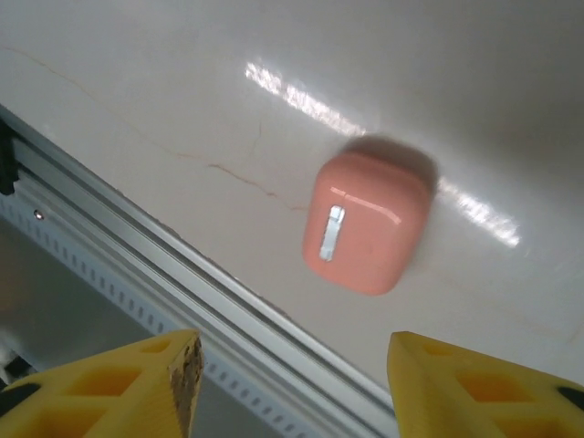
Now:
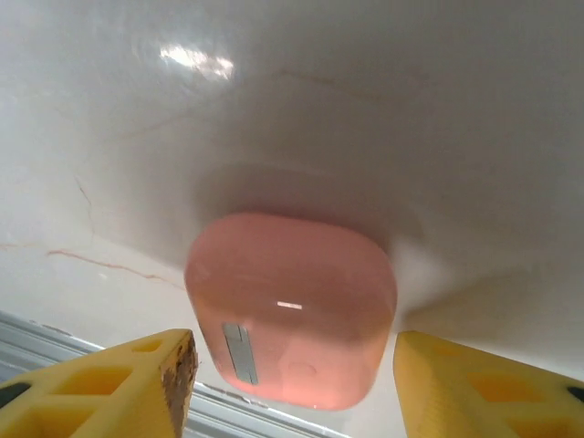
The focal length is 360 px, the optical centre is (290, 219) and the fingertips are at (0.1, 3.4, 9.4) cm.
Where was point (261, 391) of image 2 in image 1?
[328, 269]
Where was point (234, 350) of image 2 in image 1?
[329, 228]
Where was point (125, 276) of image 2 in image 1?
[253, 191]
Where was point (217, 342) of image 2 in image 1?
[317, 226]
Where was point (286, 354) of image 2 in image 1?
[360, 234]
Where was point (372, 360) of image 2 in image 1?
[407, 249]
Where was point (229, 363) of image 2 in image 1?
[318, 242]
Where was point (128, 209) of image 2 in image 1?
[281, 144]
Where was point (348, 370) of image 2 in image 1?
[391, 254]
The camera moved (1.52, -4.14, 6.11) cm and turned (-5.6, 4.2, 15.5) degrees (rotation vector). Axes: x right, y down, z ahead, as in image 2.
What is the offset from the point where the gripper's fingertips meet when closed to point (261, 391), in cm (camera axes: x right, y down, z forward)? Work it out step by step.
In image 1: (328, 269)
Lens distortion: small
Corrected for the turn = (328, 269) rotated by (5.6, -4.2, -15.5) degrees = (309, 225)
Disparity in y = 225 − 391 = -166 px
Pixels from centre = 225 − 219 = 6 px
Depth = (focal length × move down − pixels from centre × move ahead) / disparity = (360 × (-4.14) − 6 × 6.11) / (-166) = (-1490.4 − 36.66) / (-166) = -1527.06 / (-166) = 9.2 cm
Right of the camera = (x − centre x) × depth / focal length = (261 − 290) × 9.2 / 360 = -0.7 cm
Down from the camera = (y − centre y) × depth / focal length = (391 − 219) × 9.2 / 360 = 4.4 cm
From the fingertips = (right, down, depth) − fingertips = (-0.7, 4.4, 9.2) − (0.1, 3.4, 9.4) = (-0.8, 1.0, -0.2) cm
If I closed now, would that point be between the fingertips? yes
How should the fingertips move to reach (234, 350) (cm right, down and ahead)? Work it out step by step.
In image 1: (329, 228)
Lens distortion: small
Corrected for the turn = (329, 228) rotated by (5.6, -4.2, -15.5) degrees = (299, 186)
Disparity in y = 186 − 350 = -164 px
Pixels from centre = 186 − 219 = -33 px
Depth = (focal length × move down − pixels from centre × move ahead) / disparity = (360 × (-4.14) − (-33) × 6.11) / (-164) = (-1490.4 − (-201.63)) / (-164) = -1288.77 / (-164) = 7.9 cm
Right of the camera = (x − centre x) × depth / focal length = (234 − 290) × 7.9 / 360 = -1.2 cm
Down from the camera = (y − centre y) × depth / focal length = (350 − 219) × 7.9 / 360 = 2.9 cm
From the fingertips = (right, down, depth) − fingertips = (-1.2, 2.9, 7.9) − (0.1, 3.4, 9.4) = (-1.3, -0.5, -1.5) cm
If I closed now, would that point be between the fingertips? maybe
